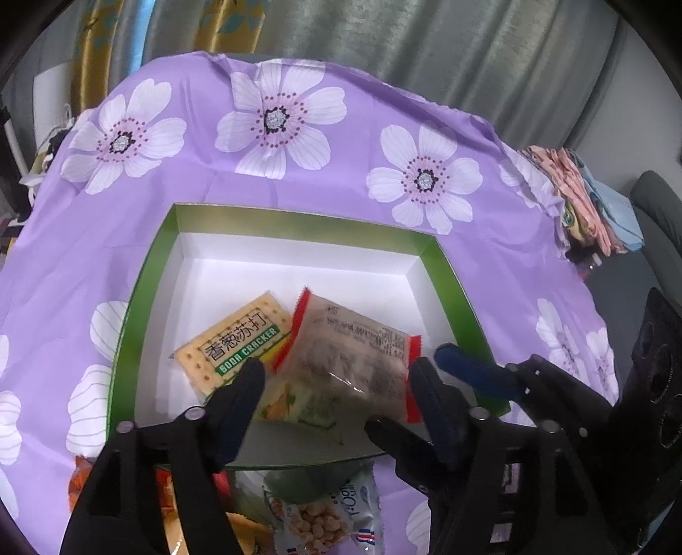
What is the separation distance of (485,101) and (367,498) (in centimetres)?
118.2

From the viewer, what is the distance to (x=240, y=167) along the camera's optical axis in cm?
39.7

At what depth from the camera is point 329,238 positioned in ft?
0.834

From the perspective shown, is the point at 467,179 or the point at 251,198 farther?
the point at 467,179

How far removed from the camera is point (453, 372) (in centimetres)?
13.8

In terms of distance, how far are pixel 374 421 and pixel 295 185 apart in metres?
0.377

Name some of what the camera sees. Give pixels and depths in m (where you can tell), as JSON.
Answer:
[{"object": "pale green-and-yellow pouch", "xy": [299, 404]}, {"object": "red-edged packet", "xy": [354, 363]}, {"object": "orange packet", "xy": [85, 474]}, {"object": "cracker pack", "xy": [239, 342], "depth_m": 0.191}, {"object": "purple cloth", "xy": [299, 192], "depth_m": 0.379}, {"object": "peanut bag", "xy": [324, 517], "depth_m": 0.110}]

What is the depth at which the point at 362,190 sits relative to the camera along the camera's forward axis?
1.441ft

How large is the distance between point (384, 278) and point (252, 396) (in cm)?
24.2

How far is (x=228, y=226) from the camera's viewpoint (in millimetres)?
221

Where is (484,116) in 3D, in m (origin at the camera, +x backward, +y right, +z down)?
(-0.749, 0.580, -0.695)

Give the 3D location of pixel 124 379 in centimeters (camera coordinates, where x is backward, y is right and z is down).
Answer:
(-10.9, -12.5, 5.1)

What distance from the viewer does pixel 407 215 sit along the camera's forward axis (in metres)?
0.431

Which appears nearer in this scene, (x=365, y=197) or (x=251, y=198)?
(x=251, y=198)

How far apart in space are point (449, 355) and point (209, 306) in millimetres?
200

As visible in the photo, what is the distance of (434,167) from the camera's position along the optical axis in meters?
0.446

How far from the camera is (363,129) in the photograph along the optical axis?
394 millimetres

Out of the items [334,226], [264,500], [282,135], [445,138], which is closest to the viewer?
[264,500]
